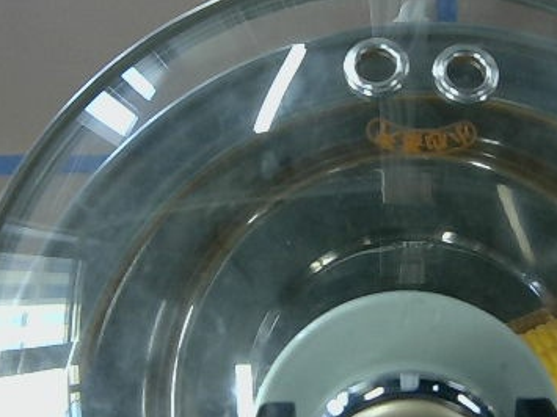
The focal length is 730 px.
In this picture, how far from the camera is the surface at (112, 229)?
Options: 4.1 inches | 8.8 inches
8.8 inches
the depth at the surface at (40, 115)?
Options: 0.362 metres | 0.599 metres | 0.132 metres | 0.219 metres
0.362 metres
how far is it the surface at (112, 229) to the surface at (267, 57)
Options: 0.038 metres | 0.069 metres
0.069 metres
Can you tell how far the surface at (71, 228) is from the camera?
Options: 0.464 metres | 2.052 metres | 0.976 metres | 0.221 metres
0.221 metres
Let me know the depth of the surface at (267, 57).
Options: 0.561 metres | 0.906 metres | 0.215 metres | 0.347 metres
0.215 metres
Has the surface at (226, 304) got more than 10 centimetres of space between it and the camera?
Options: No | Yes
Yes
